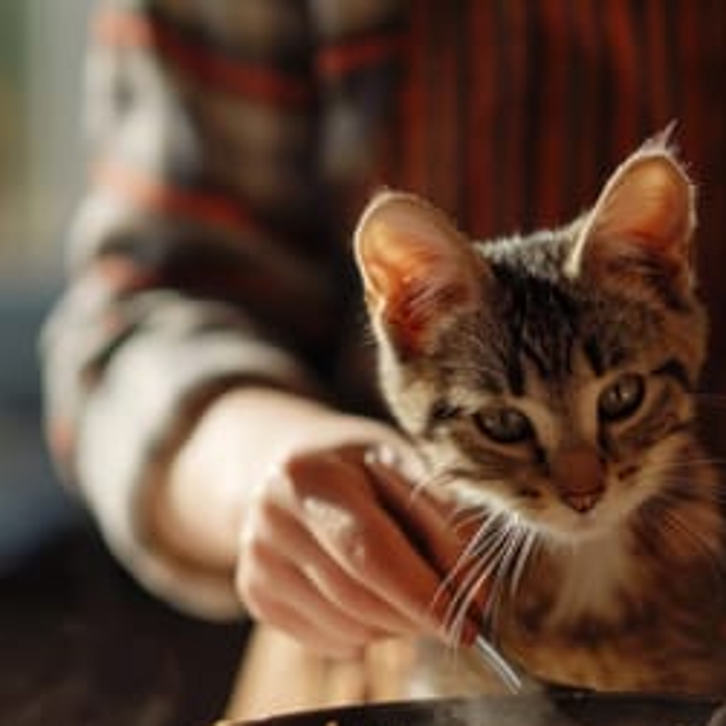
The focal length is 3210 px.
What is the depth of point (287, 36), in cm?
168.6
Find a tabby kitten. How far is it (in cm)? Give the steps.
Location: (565, 426)
Edge pixels: (513, 241), (646, 686)
Span in pixels = √((646 - 513)² + (686 - 241)²) = 464 px
True span ≈ 20.2 cm
Distance from the camera = focal length · true span / span in pixels = 3210 · 20.2 / 464 = 139.7 cm
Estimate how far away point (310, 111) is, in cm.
169.9
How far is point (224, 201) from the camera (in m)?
1.696
